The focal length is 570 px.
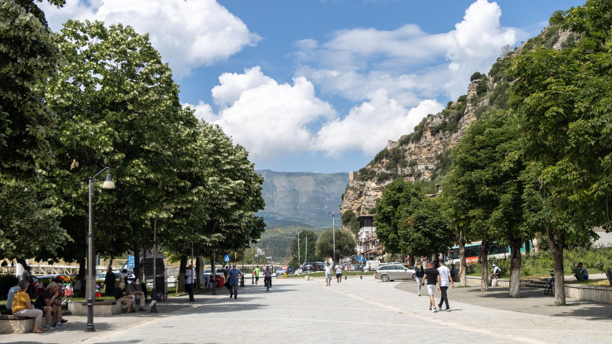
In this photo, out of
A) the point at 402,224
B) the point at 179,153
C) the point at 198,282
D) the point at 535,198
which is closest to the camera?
the point at 535,198

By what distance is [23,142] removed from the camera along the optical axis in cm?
1083

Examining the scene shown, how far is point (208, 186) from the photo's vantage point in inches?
1259

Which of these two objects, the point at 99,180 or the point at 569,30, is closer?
the point at 569,30

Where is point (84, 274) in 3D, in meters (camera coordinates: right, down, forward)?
(-13.13, 6.08, 33.88)

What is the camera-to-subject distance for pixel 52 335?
14.8 metres

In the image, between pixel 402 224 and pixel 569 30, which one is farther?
pixel 402 224

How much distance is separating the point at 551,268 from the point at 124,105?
31896mm

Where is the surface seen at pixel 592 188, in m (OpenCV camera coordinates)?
(7.30, 0.41, 14.52)

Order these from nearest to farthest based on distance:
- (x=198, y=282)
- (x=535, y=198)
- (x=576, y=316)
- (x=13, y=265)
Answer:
1. (x=576, y=316)
2. (x=535, y=198)
3. (x=13, y=265)
4. (x=198, y=282)

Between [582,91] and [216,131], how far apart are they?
3141cm

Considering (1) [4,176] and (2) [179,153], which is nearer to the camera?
(1) [4,176]

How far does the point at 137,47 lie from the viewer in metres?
25.2

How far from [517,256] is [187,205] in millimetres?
15066

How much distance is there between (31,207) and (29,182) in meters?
15.9

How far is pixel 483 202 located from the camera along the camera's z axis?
1017 inches

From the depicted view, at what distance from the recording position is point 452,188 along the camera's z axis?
2706 cm

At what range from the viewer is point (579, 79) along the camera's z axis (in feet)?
52.2

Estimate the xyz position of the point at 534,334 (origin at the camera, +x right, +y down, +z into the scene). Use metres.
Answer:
(5.16, 3.66, 12.86)

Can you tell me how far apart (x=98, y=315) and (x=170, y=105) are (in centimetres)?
941

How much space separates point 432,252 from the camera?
54.1 meters

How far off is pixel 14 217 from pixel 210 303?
9864 mm

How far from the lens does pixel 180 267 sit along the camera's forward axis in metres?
38.9
